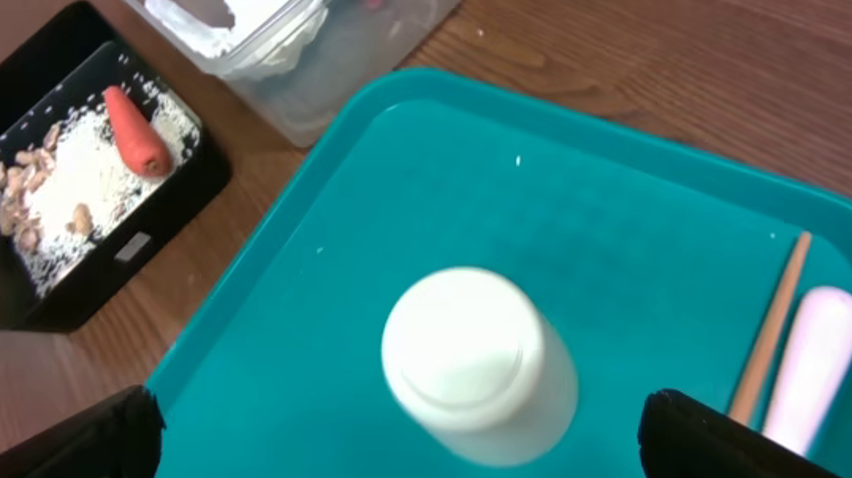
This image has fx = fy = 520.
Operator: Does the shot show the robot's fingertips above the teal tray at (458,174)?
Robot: no
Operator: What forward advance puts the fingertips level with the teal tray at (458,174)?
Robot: roughly 0.220 metres
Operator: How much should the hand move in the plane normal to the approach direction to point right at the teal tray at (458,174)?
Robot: right: 0.034 metres, down: 0.027 metres
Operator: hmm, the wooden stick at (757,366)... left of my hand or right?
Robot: right
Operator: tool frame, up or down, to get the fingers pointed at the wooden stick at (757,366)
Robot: down
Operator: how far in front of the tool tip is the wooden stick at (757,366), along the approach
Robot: roughly 0.100 metres
